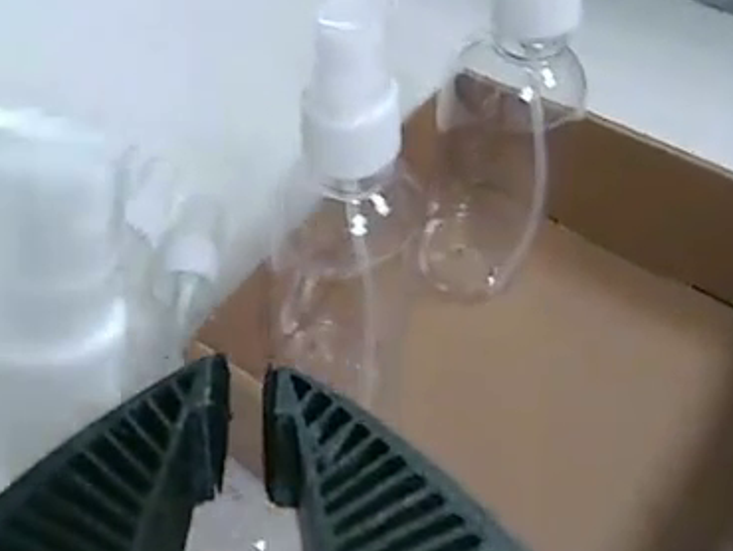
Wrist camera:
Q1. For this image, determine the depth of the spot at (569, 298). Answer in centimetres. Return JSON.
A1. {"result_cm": 34.6}

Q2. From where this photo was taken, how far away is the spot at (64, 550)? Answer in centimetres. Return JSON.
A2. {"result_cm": 9.2}

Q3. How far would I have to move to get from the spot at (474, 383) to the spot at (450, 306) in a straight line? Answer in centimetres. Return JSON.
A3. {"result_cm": 3.8}

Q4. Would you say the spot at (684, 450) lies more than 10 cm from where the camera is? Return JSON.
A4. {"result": true}

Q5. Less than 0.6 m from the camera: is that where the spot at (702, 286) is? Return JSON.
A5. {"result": true}

